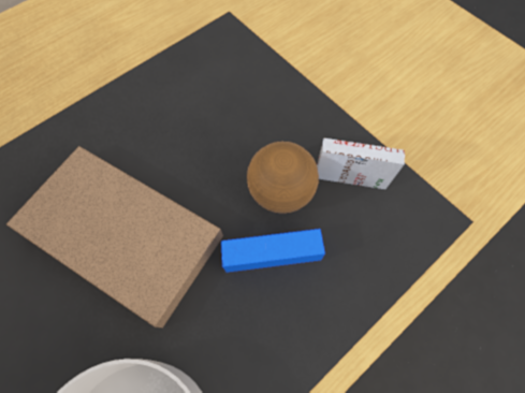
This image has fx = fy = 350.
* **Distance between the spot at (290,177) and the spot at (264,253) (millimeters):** 70
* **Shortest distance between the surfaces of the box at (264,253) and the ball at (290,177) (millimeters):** 19
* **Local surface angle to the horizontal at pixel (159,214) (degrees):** 0
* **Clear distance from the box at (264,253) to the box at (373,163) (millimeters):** 62
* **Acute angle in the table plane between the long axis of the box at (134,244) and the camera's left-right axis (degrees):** 31
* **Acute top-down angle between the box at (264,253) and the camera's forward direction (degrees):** 86
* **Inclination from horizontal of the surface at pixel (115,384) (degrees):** 0
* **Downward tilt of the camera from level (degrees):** 67
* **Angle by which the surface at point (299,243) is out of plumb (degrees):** 90
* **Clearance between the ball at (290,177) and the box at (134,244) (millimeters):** 41
